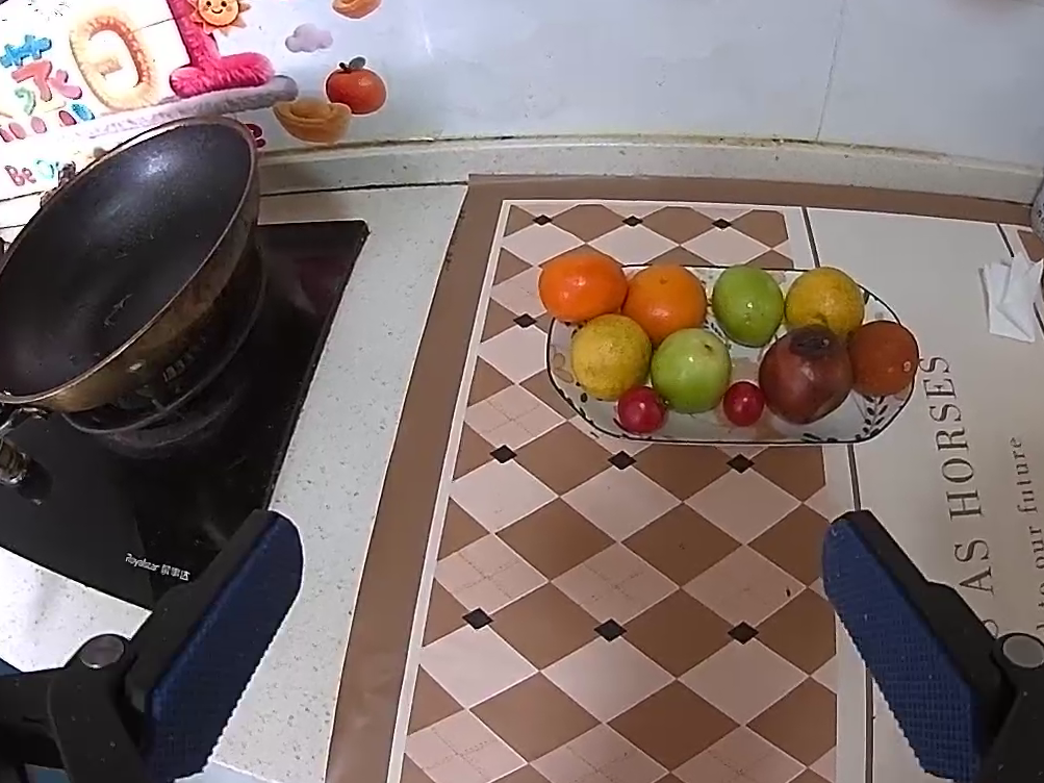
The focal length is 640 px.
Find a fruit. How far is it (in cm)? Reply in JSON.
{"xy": [747, 300], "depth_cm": 44.8}
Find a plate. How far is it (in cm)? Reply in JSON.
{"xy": [863, 418], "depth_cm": 42.1}
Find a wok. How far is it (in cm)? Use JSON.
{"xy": [123, 262], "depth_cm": 51.4}
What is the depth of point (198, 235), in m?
0.517
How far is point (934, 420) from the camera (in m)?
0.430
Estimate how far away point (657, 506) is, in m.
0.415
